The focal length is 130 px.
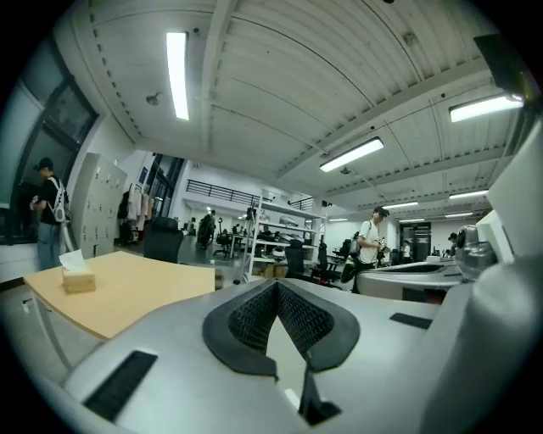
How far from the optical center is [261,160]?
275.9 centimetres

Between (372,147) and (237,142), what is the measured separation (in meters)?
2.244

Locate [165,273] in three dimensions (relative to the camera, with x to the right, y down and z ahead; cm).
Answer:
(-79.1, 41.7, 73.6)

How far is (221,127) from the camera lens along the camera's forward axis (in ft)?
5.983

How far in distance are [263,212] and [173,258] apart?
1.754 metres

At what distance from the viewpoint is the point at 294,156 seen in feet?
8.049

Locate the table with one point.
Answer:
[127,292]

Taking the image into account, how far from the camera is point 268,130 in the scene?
1.852 metres

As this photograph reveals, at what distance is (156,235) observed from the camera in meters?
1.184

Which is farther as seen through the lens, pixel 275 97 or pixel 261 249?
pixel 261 249

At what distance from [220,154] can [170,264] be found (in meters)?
2.515

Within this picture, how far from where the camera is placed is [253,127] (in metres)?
1.804

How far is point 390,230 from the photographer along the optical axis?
4.326 meters

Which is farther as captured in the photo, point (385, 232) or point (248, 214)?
point (385, 232)

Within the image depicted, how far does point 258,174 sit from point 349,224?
14.951ft

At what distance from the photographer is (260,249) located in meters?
2.678

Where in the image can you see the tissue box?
[78,278]

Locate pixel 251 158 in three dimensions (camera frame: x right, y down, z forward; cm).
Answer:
(-49.8, -130.8, 273.3)

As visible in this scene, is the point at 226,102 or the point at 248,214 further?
the point at 248,214
